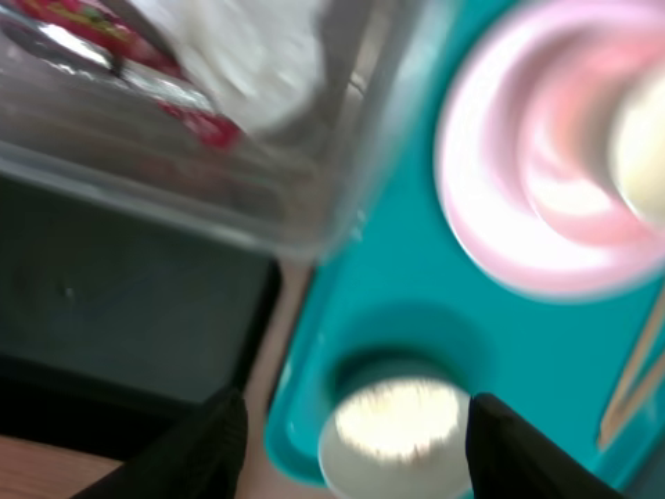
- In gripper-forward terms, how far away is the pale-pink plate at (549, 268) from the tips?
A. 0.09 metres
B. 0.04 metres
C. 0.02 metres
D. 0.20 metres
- D
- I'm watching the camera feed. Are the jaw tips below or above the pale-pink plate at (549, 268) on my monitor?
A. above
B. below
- B
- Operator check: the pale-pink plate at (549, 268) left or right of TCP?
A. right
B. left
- A
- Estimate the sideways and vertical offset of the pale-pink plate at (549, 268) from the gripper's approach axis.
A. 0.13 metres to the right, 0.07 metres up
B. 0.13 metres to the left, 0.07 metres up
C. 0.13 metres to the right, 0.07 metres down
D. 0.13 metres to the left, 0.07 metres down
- C
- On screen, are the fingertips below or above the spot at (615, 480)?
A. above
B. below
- A
